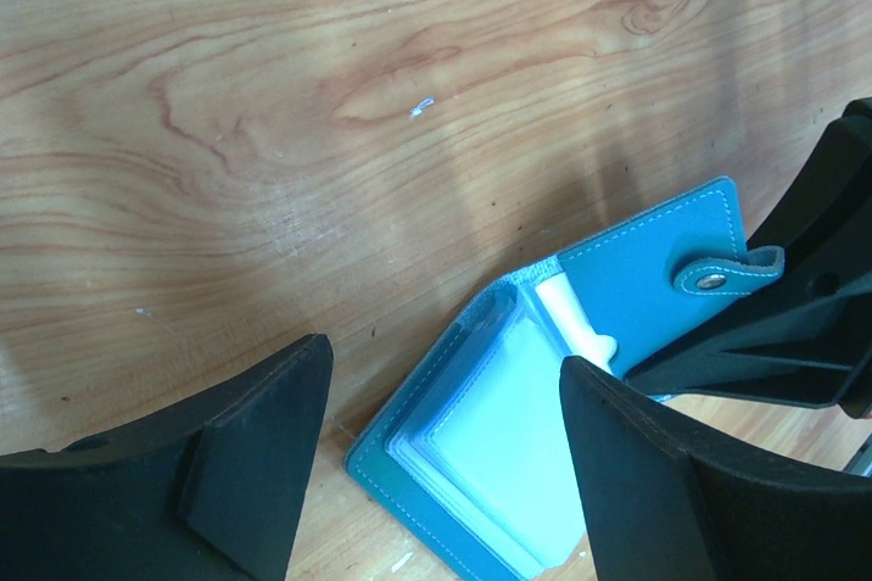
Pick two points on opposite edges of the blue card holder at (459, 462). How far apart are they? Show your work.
Actual size ≈ 15.2 cm
Edges: (425, 543), (723, 178)
Size in pixels = √((723 − 425)² + (543 − 178)²) = 471 px
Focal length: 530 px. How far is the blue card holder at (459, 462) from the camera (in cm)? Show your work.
Distance from the camera = focal length × actual size ÷ size in pixels = 530 × 15.2 ÷ 471 = 17.1 cm
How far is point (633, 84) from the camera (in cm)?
21.0
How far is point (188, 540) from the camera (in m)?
0.081
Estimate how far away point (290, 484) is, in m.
0.139
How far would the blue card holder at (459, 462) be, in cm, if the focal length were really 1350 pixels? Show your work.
Distance from the camera = focal length × actual size ÷ size in pixels = 1350 × 15.2 ÷ 471 = 43.6 cm
